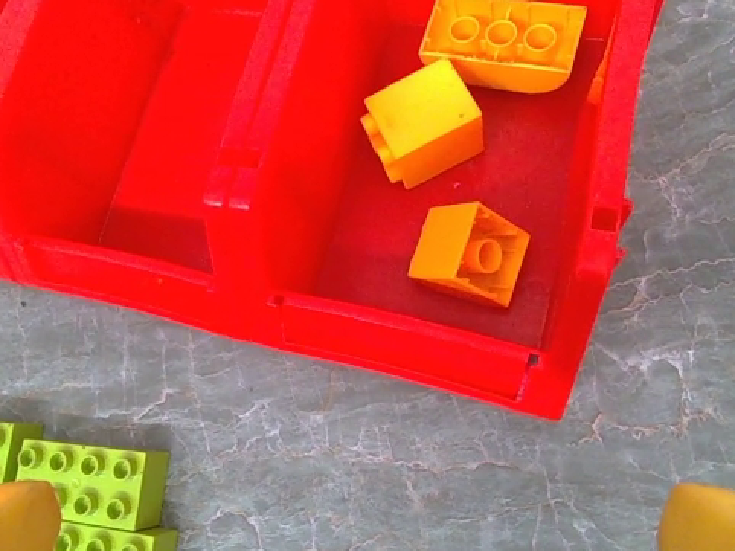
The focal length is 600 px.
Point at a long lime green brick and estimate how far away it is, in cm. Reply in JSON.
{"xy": [107, 487], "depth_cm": 25.0}
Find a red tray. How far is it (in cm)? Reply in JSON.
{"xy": [159, 154], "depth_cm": 30.5}
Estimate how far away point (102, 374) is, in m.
0.286
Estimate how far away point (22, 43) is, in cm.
24.0
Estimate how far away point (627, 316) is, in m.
0.235
